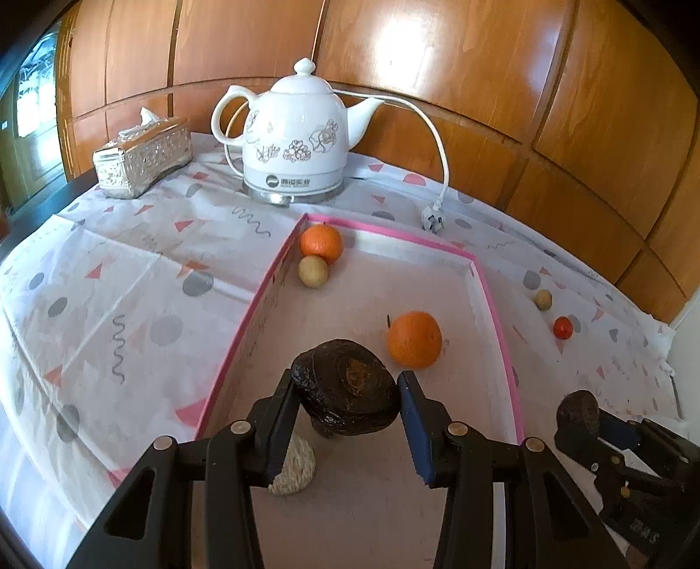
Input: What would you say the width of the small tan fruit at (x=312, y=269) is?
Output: 24 mm.
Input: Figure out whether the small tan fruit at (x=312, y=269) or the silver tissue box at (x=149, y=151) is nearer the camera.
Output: The small tan fruit.
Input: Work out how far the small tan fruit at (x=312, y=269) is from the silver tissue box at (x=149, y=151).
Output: 367 mm.
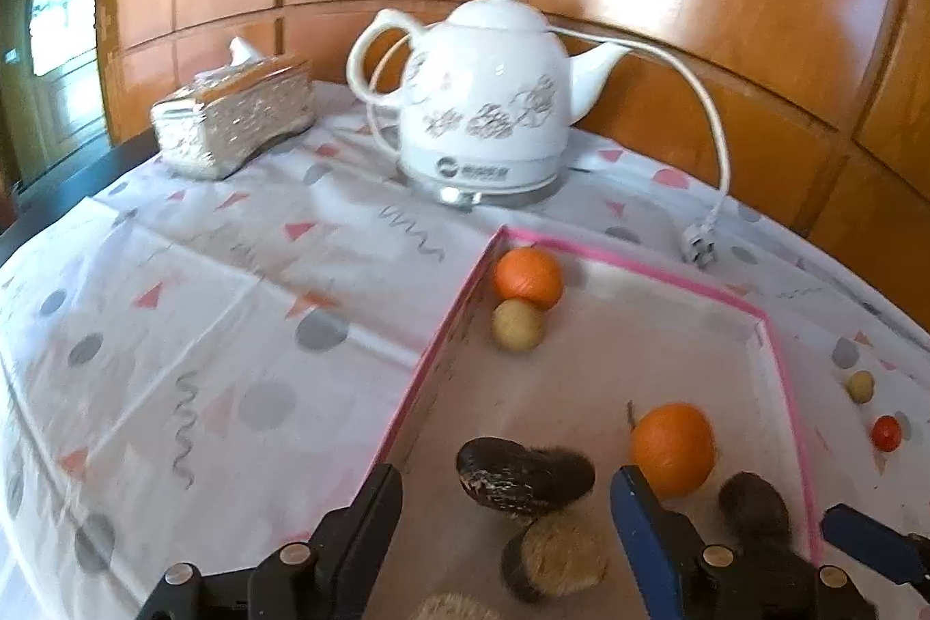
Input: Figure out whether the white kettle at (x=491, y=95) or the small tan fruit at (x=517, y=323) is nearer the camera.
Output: The small tan fruit.
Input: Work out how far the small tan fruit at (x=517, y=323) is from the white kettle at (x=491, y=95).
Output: 178 mm.
